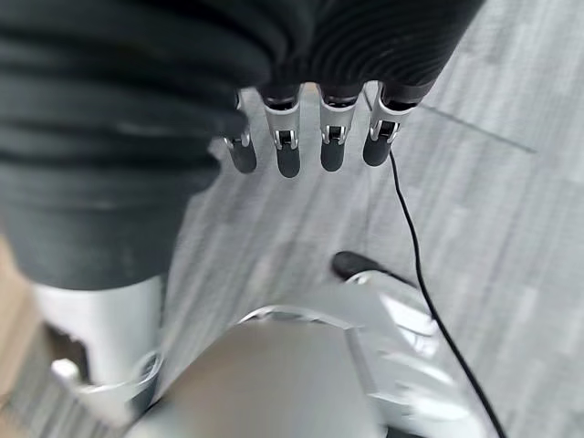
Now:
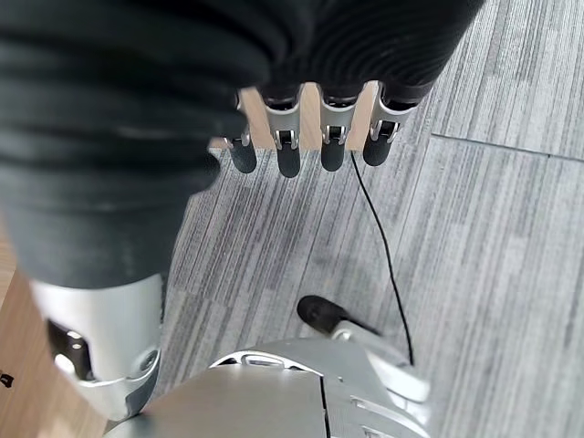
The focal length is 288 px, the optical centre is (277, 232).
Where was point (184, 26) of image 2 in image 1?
on the gripper
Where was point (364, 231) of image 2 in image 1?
[329, 181]
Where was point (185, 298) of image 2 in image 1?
hidden
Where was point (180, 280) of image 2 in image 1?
hidden
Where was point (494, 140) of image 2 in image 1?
[459, 115]
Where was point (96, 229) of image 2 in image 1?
on the gripper
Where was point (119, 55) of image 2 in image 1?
on the gripper
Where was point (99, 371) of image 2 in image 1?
on the gripper
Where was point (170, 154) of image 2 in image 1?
on the gripper
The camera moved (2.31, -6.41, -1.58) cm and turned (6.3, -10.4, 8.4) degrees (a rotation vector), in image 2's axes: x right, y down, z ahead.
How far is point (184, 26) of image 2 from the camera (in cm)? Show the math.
Match in image 1: it moves with the camera, so can't triangulate
Depth ≈ 4.3 cm
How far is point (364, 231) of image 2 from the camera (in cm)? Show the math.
Match in image 1: (329, 181)
Lens distortion: small
With the camera's turn undone = (329, 181) rotated by (-6.3, 10.4, -8.4) degrees = (378, 200)
Disparity in y = 200 - 231 = -31 px
Pixels from centre = 200 - 232 = -32 px
Depth = (focal length * move down - pixels from centre * move ahead) / disparity = (288 * (-6.41) - (-32) * (-1.58)) / (-31) = (-1846.08 - 50.56) / (-31) = -1896.64 / (-31) = 61.2 cm
